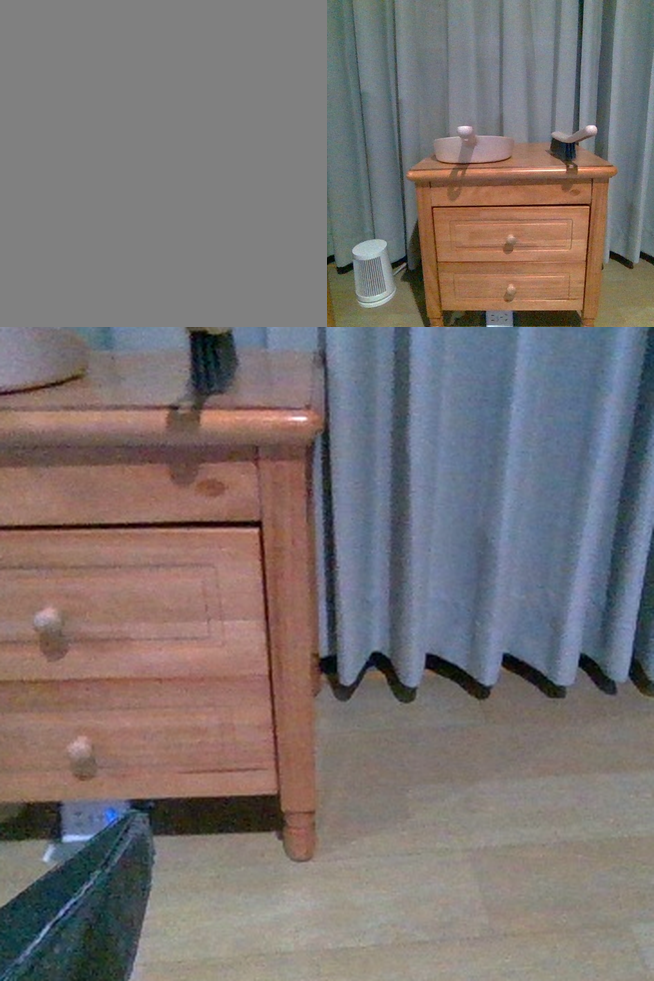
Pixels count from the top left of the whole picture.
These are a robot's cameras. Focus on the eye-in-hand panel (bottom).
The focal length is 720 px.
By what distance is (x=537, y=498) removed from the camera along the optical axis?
3.143ft

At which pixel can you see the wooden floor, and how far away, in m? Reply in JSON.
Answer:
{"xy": [525, 921], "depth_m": 0.780}

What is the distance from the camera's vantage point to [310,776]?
30.52 inches

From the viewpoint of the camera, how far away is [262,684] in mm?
718

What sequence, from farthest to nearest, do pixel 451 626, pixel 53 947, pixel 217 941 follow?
pixel 451 626 → pixel 217 941 → pixel 53 947

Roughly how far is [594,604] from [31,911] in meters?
1.077

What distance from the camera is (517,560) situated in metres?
0.998

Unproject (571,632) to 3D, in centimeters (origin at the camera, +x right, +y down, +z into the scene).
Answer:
(35.7, -3.2, 102.4)

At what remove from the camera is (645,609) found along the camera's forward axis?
1.059 metres

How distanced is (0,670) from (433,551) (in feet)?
1.847

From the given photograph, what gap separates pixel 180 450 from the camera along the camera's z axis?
614mm

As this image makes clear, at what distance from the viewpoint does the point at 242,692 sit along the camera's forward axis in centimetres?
72.0

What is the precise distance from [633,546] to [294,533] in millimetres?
562

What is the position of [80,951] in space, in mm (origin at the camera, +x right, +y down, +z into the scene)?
(-28, 34, 82)

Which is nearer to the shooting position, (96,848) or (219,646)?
(96,848)

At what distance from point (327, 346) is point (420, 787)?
581 millimetres

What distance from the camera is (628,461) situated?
0.935 m

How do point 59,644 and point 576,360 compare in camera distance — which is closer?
point 59,644
